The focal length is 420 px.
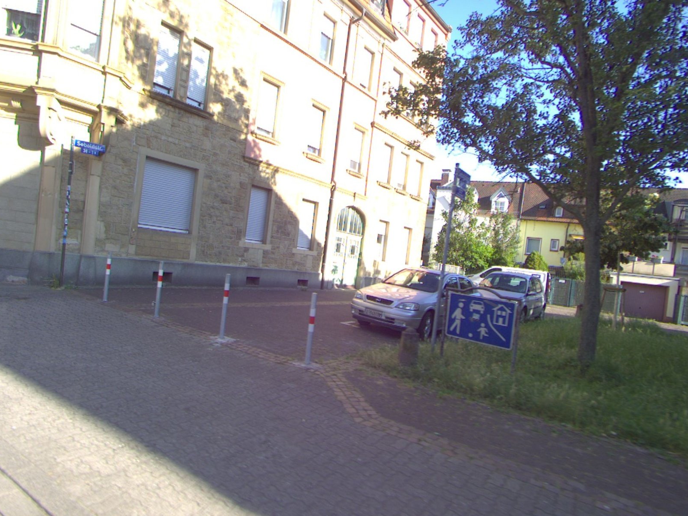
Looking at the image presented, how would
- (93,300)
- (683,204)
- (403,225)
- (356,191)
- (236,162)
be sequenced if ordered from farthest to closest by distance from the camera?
(683,204) → (403,225) → (356,191) → (236,162) → (93,300)

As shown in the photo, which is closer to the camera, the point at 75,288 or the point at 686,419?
the point at 686,419

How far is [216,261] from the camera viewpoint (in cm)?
1287

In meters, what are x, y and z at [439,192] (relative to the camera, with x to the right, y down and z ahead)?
(7.61, -5.05, 34.64)

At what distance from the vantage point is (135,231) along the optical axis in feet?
35.5

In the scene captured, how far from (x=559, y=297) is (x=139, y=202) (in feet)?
80.6

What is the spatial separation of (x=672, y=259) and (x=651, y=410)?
1262 inches

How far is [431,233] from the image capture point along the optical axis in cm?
3914

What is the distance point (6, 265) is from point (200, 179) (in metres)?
5.09

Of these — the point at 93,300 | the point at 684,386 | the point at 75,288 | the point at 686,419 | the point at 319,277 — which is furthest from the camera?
the point at 319,277

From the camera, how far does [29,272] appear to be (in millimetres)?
9215

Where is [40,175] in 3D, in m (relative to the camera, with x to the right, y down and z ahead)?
(-6.74, -1.76, 9.20)

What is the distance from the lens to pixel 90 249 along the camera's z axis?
9.97 m

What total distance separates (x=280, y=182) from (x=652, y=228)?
11.3 m

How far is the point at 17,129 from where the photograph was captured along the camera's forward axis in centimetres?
911

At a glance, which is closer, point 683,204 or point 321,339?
point 321,339

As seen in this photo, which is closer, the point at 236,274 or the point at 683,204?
the point at 236,274

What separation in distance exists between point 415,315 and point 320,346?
2130 millimetres

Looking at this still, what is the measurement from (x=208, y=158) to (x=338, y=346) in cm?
747

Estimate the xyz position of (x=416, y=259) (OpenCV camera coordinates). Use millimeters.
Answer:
(3794, 59, 22630)

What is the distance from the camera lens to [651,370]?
8.13 metres

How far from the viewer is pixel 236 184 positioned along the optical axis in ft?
43.3

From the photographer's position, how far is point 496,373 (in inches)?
251
